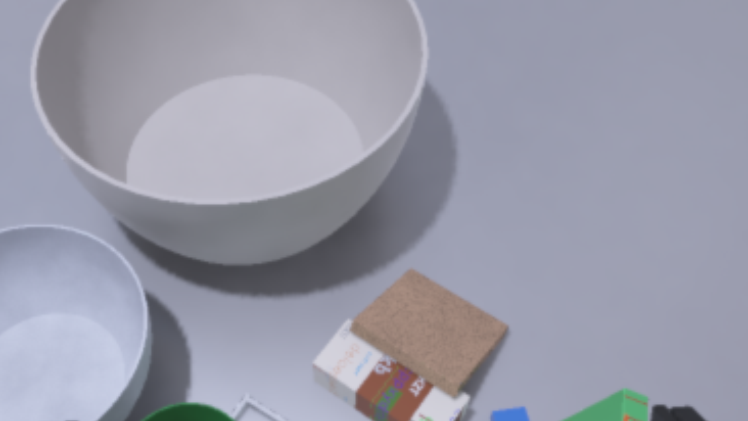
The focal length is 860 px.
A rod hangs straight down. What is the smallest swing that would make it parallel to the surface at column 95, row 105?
about 20°

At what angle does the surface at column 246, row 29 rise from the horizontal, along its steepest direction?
about 68°

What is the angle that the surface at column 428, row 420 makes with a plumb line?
about 89°

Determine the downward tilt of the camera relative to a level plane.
about 54°

